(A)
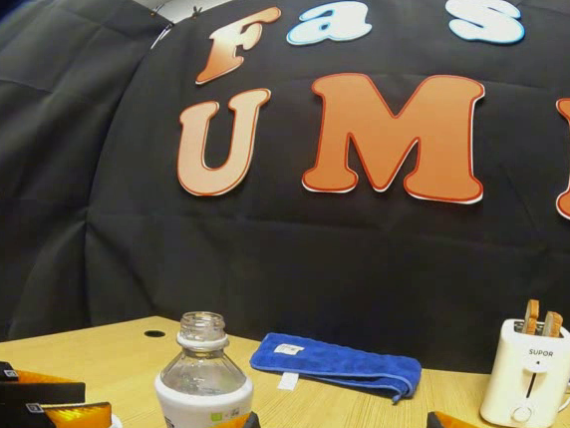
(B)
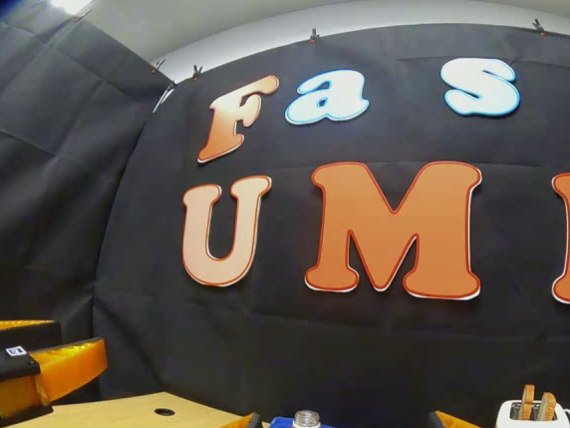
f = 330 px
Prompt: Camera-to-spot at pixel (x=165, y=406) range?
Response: 0.661 m

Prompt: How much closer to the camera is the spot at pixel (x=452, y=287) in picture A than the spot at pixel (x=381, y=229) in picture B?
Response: 0.103 m

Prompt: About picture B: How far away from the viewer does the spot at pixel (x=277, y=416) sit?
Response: 0.596 m

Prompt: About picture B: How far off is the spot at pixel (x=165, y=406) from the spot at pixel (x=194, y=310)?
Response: 0.316 m

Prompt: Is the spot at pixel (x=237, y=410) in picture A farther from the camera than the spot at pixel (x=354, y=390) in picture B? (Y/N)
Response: N

